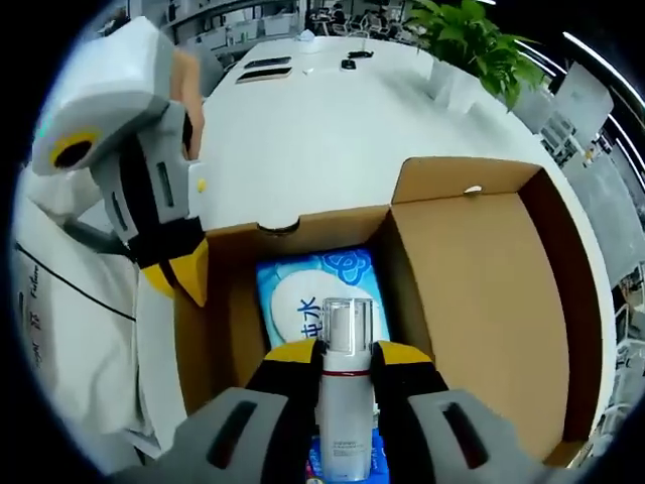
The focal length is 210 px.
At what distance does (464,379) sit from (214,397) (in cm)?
17.2

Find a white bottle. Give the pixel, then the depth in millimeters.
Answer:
[343,413], 86 millimeters

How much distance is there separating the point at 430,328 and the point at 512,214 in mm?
129

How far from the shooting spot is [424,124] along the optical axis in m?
0.36

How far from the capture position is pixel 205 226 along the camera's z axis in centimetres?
22.7

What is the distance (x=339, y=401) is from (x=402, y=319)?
0.247 feet

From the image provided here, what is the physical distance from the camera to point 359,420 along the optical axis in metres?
0.08

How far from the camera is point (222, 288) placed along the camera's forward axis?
0.18m

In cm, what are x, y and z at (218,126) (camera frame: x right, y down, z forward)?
(-24.0, -23.8, 32.2)

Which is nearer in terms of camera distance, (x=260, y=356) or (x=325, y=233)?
(x=325, y=233)

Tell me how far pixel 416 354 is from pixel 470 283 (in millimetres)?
65

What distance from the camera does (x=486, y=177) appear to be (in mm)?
130

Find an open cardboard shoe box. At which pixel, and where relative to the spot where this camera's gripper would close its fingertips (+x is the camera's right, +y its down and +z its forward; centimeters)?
(227, 333), offset (-11.8, 2.8, 4.3)

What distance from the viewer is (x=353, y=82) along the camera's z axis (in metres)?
0.43

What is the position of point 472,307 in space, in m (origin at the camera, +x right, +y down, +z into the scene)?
(0.084, 0.038, 0.111)

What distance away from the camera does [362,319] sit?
0.11 metres

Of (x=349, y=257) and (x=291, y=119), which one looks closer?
(x=349, y=257)

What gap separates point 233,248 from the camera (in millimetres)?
141

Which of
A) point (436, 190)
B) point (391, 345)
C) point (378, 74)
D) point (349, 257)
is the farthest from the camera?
point (378, 74)

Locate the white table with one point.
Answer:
(302, 141)

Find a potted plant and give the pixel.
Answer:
[474, 40]
